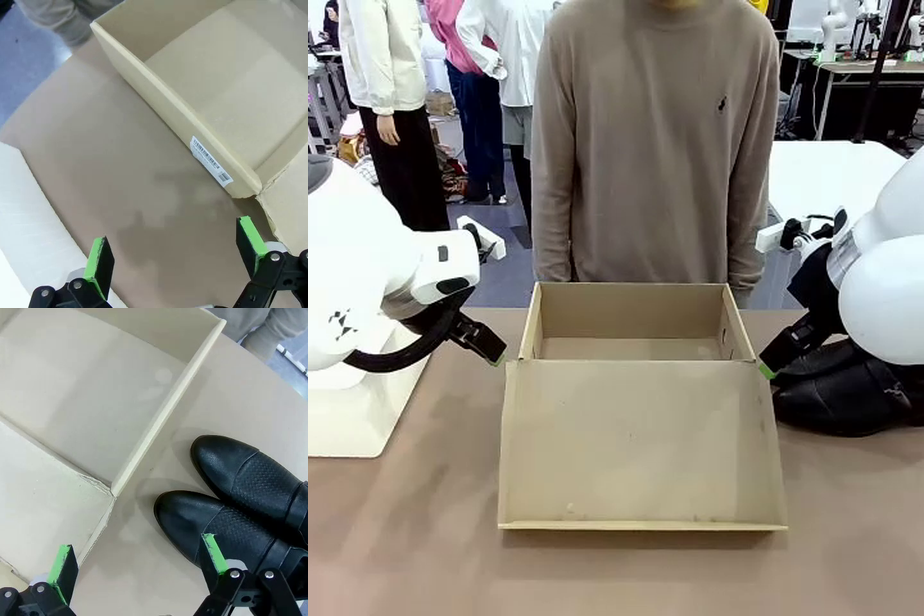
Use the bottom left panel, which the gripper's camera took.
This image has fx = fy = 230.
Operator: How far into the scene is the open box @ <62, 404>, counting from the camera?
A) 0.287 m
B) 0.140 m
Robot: A)
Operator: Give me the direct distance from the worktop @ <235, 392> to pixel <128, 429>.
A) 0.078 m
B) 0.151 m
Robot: B)
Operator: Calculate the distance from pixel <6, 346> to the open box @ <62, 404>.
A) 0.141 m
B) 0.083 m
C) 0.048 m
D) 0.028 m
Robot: A)
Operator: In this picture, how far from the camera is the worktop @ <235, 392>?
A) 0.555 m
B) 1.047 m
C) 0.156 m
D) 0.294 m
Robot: D)
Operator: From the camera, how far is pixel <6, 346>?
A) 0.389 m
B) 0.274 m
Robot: B)
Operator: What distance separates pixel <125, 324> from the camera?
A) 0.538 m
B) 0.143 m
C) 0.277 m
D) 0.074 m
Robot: C)
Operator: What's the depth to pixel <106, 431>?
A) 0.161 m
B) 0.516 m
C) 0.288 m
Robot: C)
